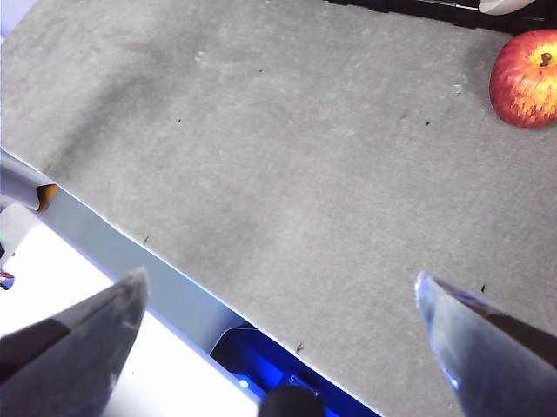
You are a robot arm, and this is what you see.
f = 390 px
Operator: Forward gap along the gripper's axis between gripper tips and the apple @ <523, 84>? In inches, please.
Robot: 8.3
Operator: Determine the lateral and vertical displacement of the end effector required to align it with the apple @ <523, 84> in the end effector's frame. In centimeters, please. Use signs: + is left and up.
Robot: [-18.9, 5.0]
